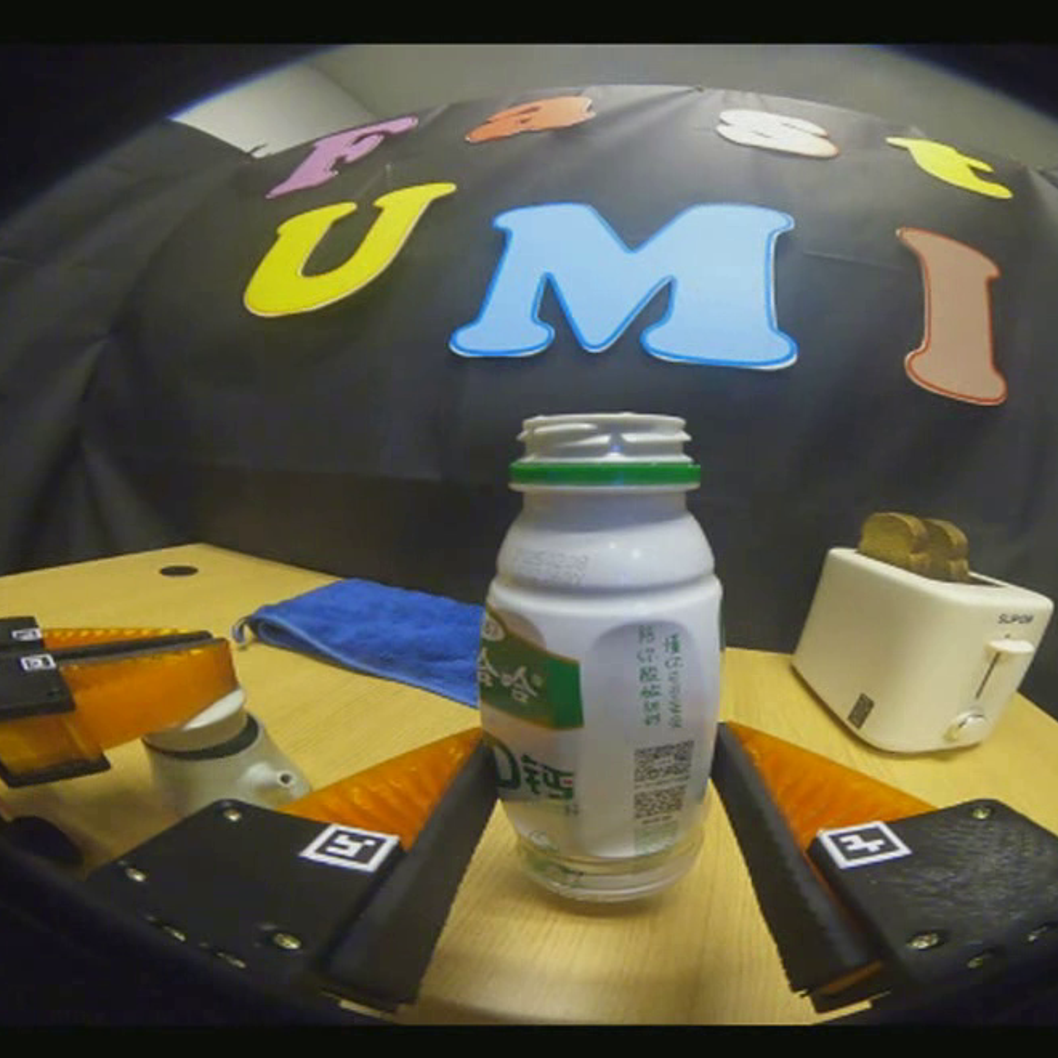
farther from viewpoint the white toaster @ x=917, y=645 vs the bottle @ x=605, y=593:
The white toaster
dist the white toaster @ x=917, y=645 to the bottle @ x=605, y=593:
10.9 inches
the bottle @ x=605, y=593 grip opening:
2.2 inches
